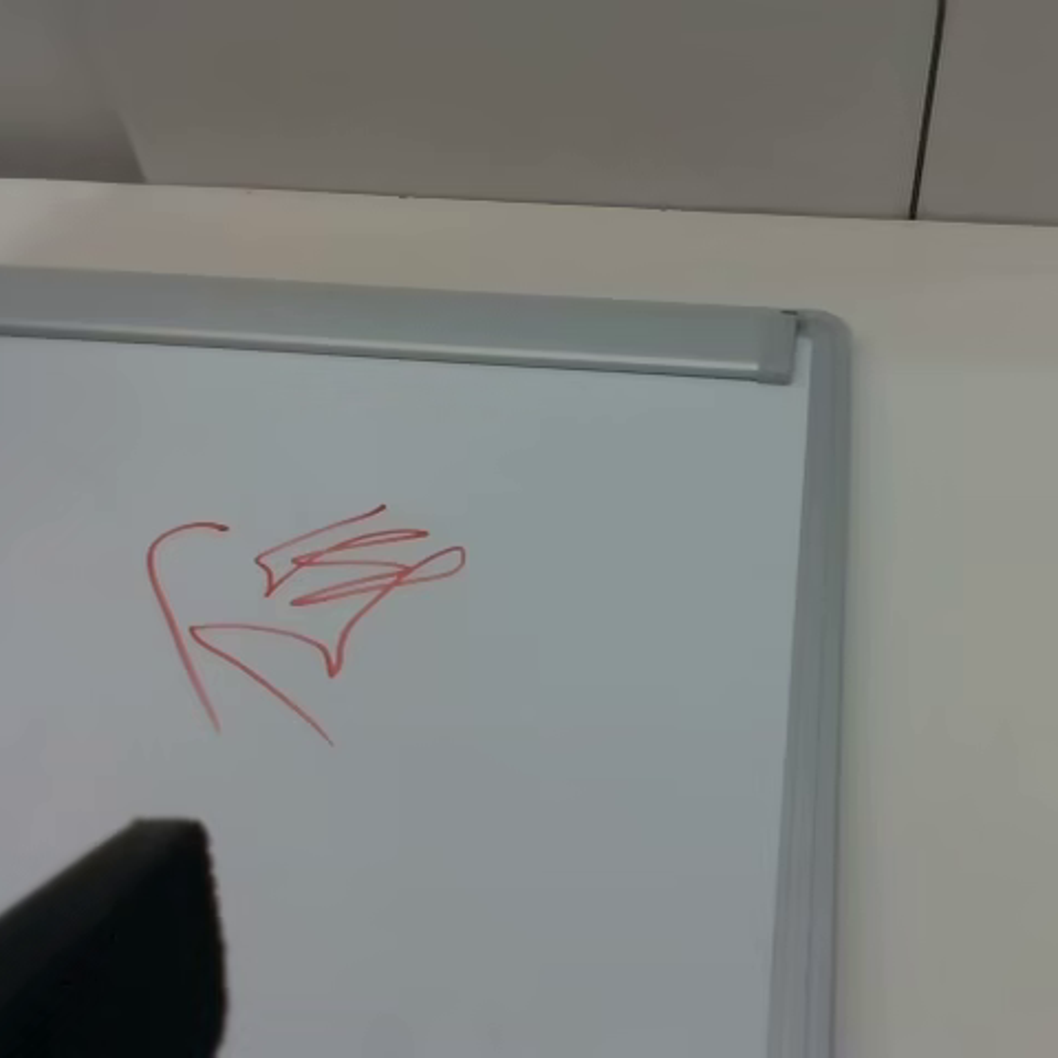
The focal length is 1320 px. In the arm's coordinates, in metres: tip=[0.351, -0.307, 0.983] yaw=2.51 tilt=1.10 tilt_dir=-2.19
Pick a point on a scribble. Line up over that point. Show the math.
Scribble: pixel (296, 607)
Spot straight below the gripper: below the picture
Error right in the picture ≈ -0.123 m
Error up in the picture ≈ 0.187 m
Picture right, in the arm's axes = (cos(yaw), sin(yaw)) = (cos(2.51), sin(2.51)) = (-0.807, 0.590)
Picture up, in the arm's axes = (-sin(yaw), cos(yaw)) = (-0.590, -0.807)
Move = error right * picture right + error up * picture up = -0.123 * (-0.807, 0.590) + 0.187 * (-0.590, -0.807) = (-0.011, -0.223) m
Target = tip + move = (0.351, -0.307) + (-0.011, -0.223) = (0.340, -0.530) m
Length of the move = sqrt((-0.011)^2 + (-0.223)^2) = 0.223 m
Lined up before the move (within 0.02 m)? 0.223 >= 0.02, so no
